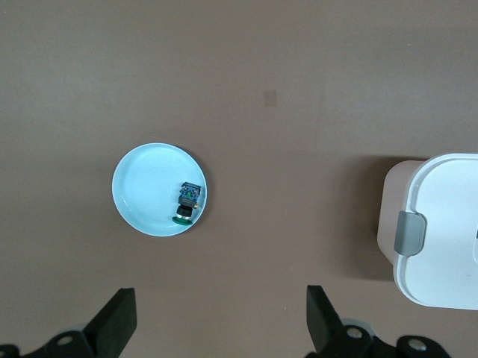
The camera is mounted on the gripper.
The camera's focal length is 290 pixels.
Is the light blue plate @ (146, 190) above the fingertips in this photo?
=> Yes.
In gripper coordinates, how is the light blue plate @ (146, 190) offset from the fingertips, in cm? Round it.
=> Left by 18cm, then up by 1cm, then forward by 41cm.
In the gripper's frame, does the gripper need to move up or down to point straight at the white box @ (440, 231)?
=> Down.
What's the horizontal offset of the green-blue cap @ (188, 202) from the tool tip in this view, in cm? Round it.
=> Left by 9cm.
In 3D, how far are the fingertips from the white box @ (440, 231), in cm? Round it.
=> About 38cm.
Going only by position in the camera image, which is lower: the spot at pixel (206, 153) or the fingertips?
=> The fingertips.
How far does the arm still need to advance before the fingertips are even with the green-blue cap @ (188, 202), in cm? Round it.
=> About 38cm.
